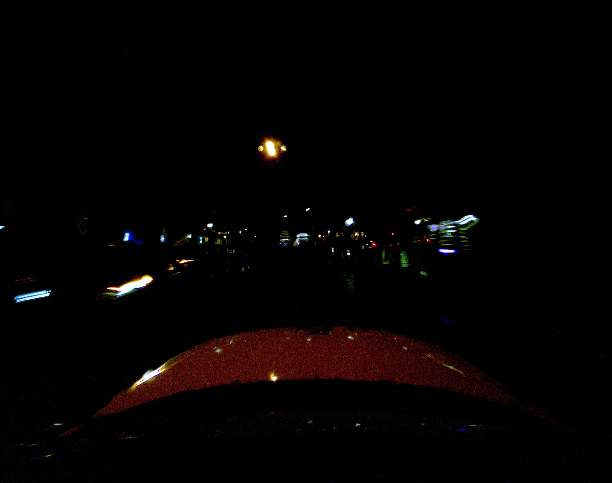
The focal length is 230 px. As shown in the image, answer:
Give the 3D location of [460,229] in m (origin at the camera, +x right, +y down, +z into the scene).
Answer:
(5.11, -0.35, 7.79)

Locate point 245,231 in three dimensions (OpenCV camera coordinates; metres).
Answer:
(-9.39, -1.23, 33.09)

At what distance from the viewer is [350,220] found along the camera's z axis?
2299 cm

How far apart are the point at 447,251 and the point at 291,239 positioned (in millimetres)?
25024

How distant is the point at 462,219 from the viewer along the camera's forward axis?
771 cm

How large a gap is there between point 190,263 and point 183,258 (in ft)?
0.61

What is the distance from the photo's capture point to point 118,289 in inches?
146

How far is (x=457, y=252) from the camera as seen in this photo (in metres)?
7.67

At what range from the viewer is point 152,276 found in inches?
165

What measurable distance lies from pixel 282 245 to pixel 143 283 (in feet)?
91.7

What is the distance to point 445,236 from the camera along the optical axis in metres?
8.66

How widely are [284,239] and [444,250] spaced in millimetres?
25171

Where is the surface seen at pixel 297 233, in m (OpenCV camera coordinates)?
(-1.96, -1.05, 34.06)

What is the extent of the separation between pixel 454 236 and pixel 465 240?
348 mm

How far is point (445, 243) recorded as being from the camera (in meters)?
8.79

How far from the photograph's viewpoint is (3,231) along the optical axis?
26.8ft

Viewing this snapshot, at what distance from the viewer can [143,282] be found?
13.1 feet
